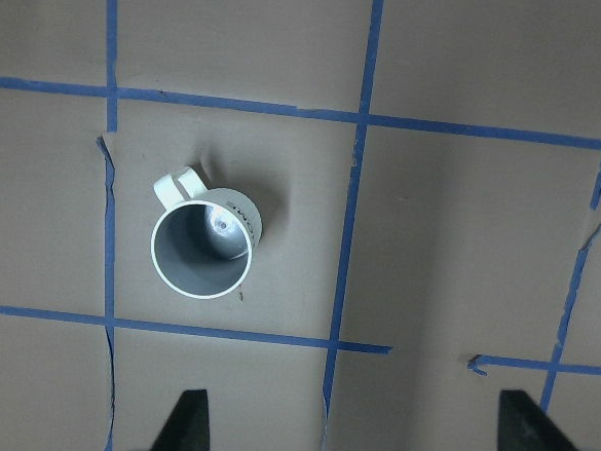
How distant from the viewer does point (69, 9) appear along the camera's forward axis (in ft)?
1.456

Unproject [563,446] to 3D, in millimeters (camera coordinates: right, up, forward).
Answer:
(63, -53, 110)

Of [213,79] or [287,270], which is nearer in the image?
[213,79]

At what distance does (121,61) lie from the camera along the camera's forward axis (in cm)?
45.2

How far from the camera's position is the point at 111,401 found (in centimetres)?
53.6

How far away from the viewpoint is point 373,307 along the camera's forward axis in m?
0.499

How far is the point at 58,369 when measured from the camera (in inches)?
20.83

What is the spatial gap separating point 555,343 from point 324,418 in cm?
26.4

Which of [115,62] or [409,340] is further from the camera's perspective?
[409,340]

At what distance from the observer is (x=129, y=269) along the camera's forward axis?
0.500m

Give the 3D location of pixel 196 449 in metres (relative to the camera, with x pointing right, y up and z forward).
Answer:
(-0.029, -0.062, 0.131)

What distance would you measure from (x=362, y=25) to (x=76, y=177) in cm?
31.4

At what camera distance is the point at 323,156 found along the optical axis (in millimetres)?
465

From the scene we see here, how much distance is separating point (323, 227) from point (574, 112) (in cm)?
26.5

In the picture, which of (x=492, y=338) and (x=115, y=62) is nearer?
(x=115, y=62)

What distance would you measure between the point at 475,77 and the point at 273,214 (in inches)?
9.17

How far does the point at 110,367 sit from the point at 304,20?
0.414 m

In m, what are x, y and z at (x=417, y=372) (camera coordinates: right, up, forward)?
(0.128, -0.160, 0.514)

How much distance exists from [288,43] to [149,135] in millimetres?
160

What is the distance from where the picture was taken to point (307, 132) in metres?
0.461

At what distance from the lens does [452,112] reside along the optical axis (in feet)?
1.478
